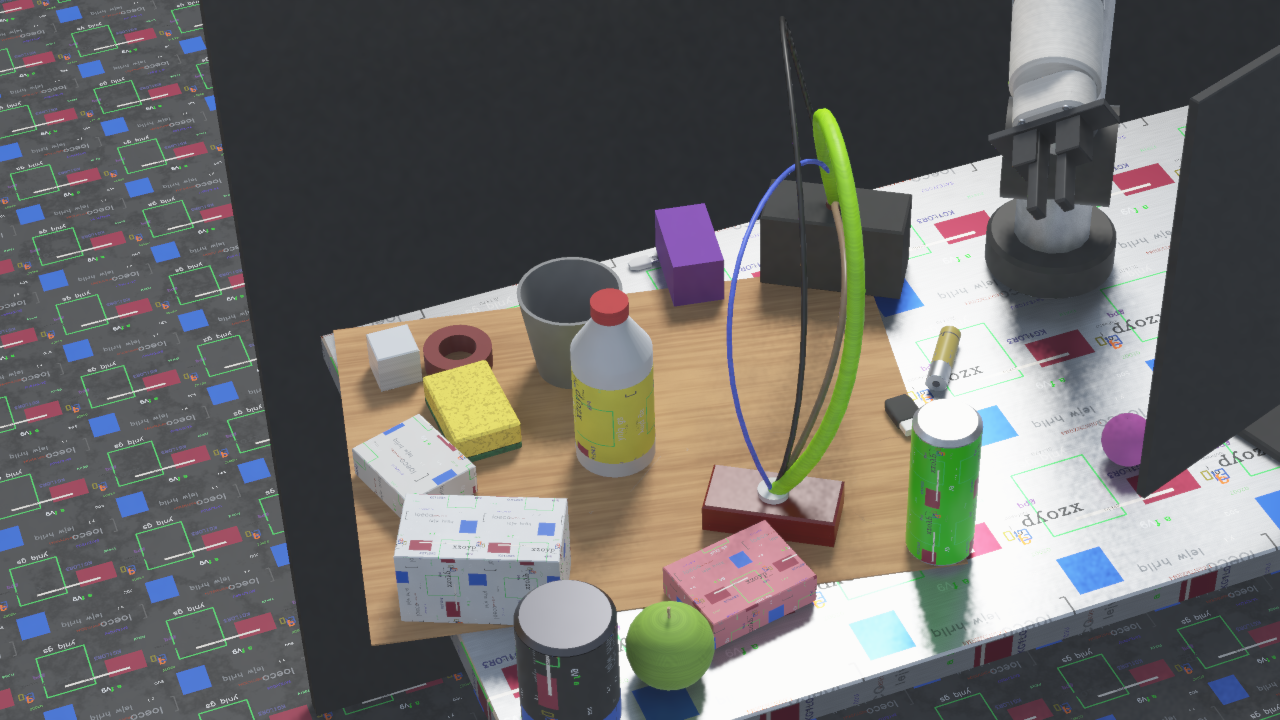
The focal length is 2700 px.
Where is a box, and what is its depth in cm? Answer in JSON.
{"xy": [742, 582], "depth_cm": 204.2}
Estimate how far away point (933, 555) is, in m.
2.077
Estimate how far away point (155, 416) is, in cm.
340.6
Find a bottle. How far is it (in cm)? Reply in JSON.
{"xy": [613, 389], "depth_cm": 210.8}
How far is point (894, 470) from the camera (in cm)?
216.9
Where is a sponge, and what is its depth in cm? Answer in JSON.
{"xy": [472, 411], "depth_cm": 219.2}
